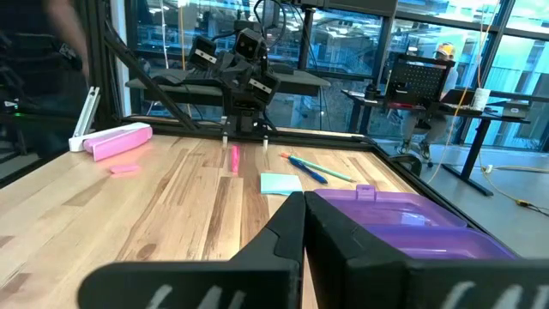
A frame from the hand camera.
Q: How far above or below the gripper's pointing line is the purple case at column 383, row 209 in the wrist camera image in millimetres? Return JSON. Use signs: + is up.
A: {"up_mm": -209}
Q: State whether the purple case at column 383, row 209 appears left or right of the gripper. Return JSON.
A: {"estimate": "right"}
Q: Check the distance from my fingertips to the light-blue notepad at column 279, row 184. (in millimetres) Return JSON.
A: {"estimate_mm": 418}
Q: How far does the arm still need to advance before the fingertips are even with the purple case at column 383, row 209 in millimetres? Return JSON.
A: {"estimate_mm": 332}
